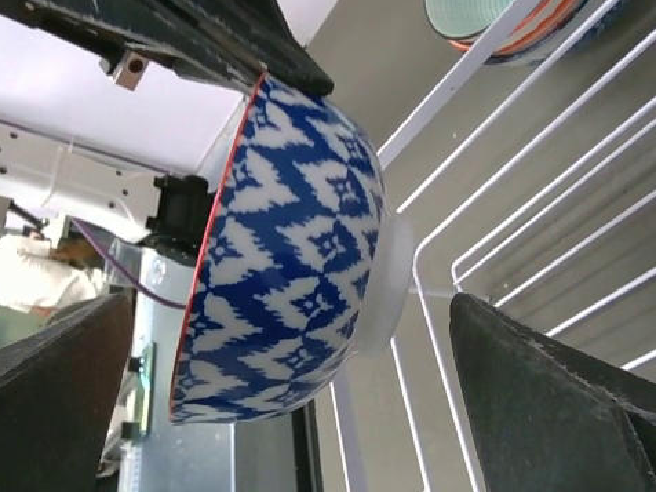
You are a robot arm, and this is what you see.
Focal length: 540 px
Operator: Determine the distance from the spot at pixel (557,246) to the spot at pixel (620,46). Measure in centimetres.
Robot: Around 11.8 centimetres
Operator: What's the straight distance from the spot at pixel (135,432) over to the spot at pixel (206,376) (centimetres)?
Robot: Around 86.4 centimetres
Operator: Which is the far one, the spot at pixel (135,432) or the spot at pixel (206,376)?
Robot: The spot at pixel (135,432)
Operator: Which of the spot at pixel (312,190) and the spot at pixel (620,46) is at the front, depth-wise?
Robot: The spot at pixel (312,190)
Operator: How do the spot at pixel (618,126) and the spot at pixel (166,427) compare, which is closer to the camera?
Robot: The spot at pixel (618,126)
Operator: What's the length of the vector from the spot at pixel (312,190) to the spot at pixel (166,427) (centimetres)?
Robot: Around 76.8 centimetres
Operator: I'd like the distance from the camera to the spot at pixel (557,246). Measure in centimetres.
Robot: Around 30.9 centimetres
